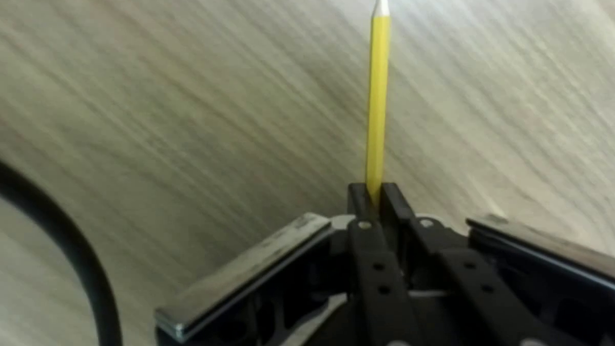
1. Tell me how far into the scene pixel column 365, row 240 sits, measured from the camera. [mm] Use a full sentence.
The z-distance from the camera to pixel column 365, row 240 is 118mm.
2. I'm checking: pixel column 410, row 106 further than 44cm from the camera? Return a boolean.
False
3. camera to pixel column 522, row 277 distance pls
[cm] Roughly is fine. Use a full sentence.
The camera sees pixel column 522, row 277 at a depth of 11cm.
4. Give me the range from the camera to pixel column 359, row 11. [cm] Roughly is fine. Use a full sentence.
Pixel column 359, row 11 is at a depth of 20cm.
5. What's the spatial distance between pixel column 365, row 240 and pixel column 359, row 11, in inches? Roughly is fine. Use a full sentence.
Pixel column 365, row 240 and pixel column 359, row 11 sit about 6in from each other.
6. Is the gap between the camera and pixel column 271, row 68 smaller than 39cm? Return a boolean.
True
